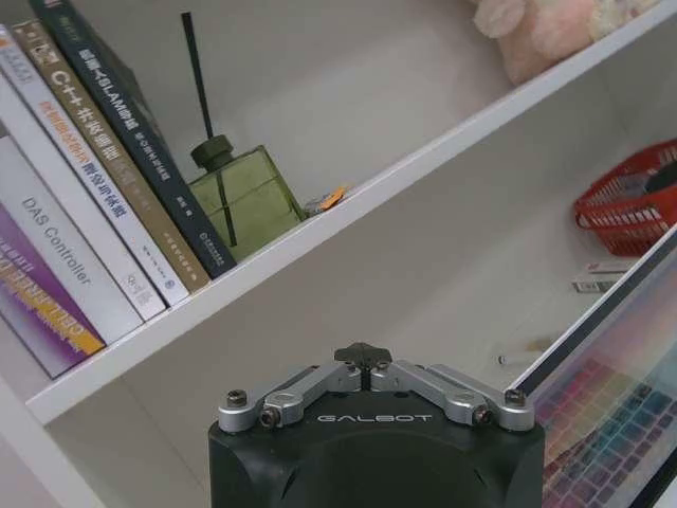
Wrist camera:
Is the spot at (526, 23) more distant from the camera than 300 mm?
Yep.
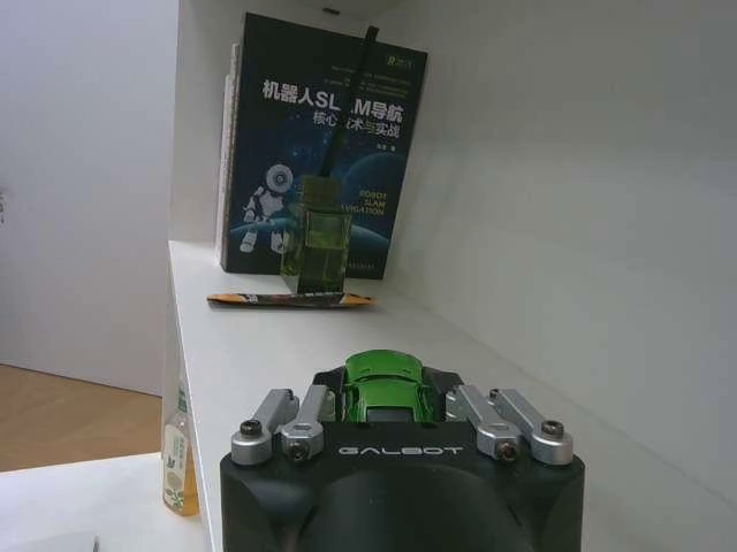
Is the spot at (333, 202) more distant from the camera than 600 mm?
Nope.
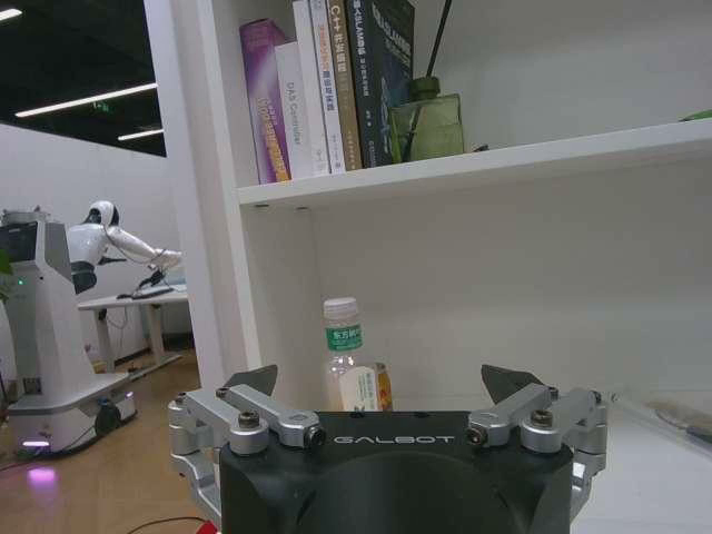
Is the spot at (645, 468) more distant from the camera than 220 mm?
Yep.
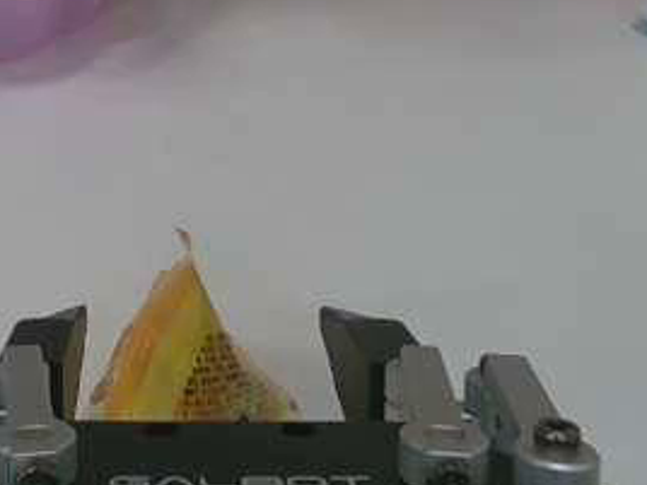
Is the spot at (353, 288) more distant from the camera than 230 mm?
Yep.
